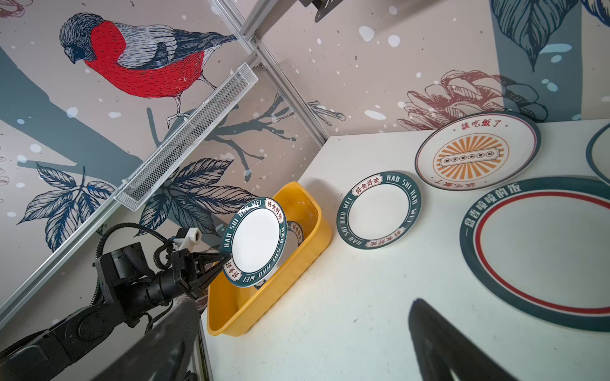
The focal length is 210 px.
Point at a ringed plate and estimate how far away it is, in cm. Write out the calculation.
Pixel: (541, 251)
Opposite edges: (534, 178), (534, 316)
Size in the image = 316 − 178 = 138 px
Actual size ≈ 17.2 cm
Distance from the camera = focal length × actual size ÷ size in the image = 210 × 17.2 ÷ 138 = 26.2 cm
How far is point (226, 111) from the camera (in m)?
0.602
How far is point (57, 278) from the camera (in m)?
0.521
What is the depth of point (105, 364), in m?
0.596
